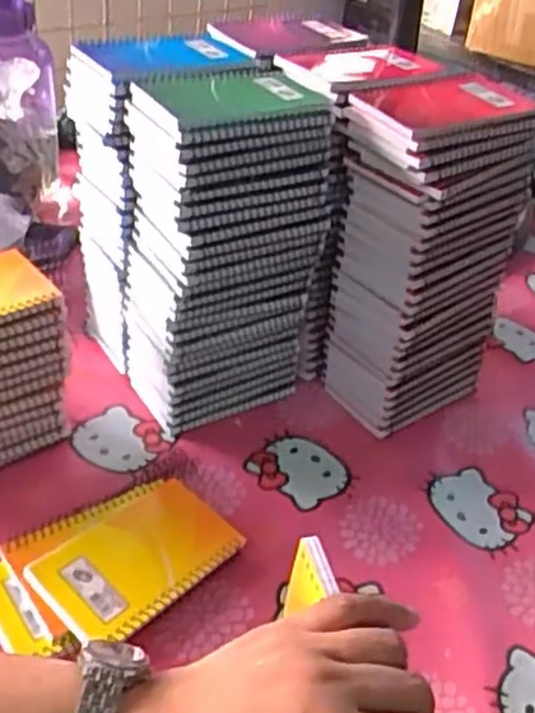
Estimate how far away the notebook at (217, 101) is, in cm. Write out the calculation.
Edges: (143, 113), (323, 95)
Physical size ≈ 13.8 cm
Size in pixels = √((323 − 143)² + (113 − 95)²) = 181 px
Focal length ≈ 800 px
Distance from the camera = focal length × physical size / size in pixels = 800 × 13.8 / 181 = 61.0 cm
